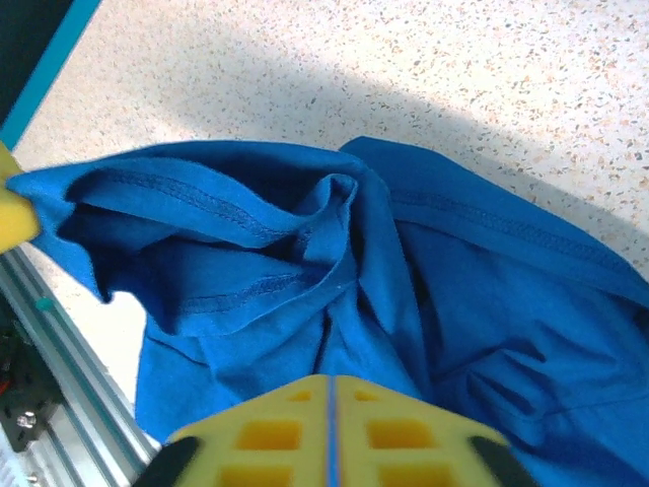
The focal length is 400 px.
side-to-side offset of the blue cloth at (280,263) from fingertips
Answer in millimetres. Use signs: + is left.
+20
Along the tool's pointing axis, how far past the tip is the blue cloth? Answer in millimetres.
73
